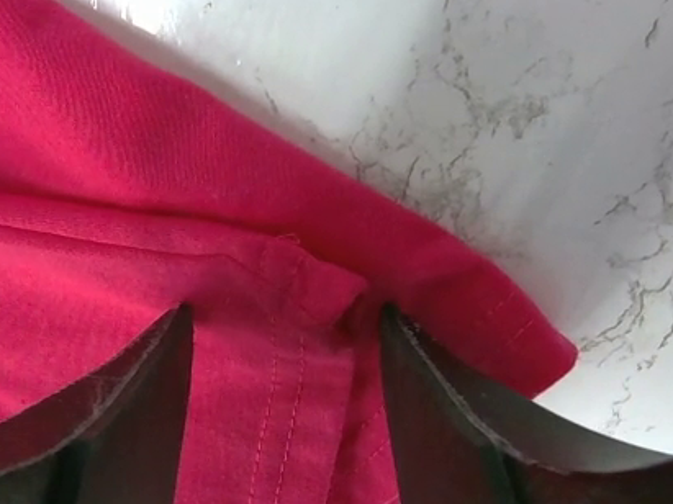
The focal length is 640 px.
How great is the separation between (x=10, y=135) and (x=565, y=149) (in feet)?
0.38

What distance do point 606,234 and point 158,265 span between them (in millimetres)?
95

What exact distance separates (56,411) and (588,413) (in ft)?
0.41

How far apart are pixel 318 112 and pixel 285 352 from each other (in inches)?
2.22

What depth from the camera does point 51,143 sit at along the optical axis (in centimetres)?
13.1

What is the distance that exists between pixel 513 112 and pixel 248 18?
0.179 ft

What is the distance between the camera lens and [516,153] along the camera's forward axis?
129 millimetres

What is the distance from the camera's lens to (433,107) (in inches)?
4.98

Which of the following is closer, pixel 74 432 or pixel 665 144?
pixel 74 432

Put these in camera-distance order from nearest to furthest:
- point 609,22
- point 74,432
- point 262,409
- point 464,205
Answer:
1. point 74,432
2. point 609,22
3. point 464,205
4. point 262,409

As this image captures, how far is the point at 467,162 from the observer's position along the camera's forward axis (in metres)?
0.13

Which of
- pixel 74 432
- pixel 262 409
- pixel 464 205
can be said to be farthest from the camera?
pixel 262 409

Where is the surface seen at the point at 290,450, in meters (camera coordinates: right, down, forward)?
(-0.012, 0.051, 0.164)

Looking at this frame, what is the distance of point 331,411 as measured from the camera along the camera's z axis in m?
0.16

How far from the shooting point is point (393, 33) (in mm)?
120

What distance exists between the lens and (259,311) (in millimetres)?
144

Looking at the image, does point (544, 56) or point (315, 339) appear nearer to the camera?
point (544, 56)

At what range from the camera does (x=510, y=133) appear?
12.7cm

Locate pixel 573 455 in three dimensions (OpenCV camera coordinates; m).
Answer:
(0.025, 0.022, 0.070)

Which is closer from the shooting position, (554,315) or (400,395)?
(400,395)

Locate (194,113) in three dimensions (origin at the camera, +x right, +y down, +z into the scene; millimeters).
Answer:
(-29, -28, 128)

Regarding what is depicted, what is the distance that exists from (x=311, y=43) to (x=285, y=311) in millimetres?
58

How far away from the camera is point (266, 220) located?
13.5cm
